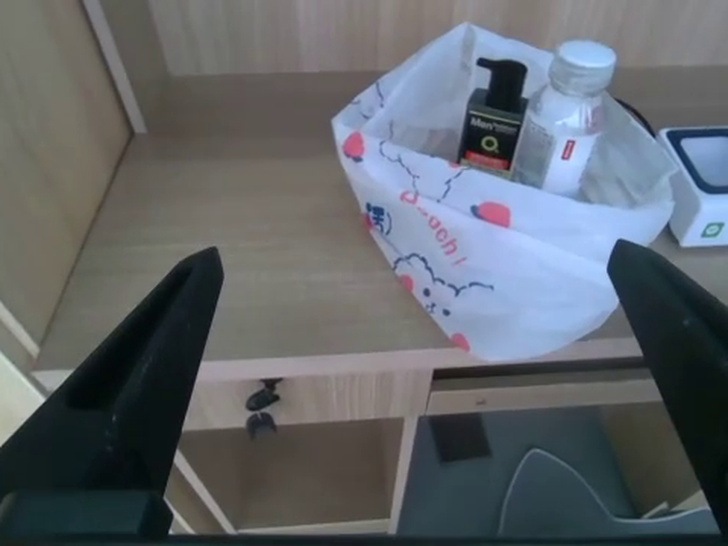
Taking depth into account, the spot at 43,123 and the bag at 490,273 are 36.7 centimetres apart.
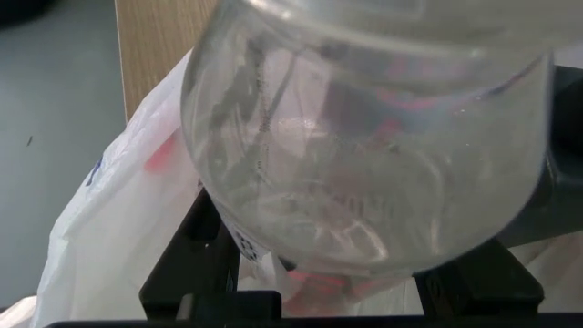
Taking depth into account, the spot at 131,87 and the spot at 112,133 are 94.4 centimetres apart.
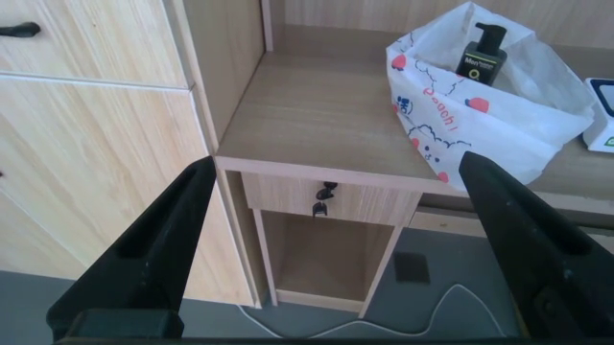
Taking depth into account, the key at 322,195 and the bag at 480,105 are 24.1 centimetres apart.
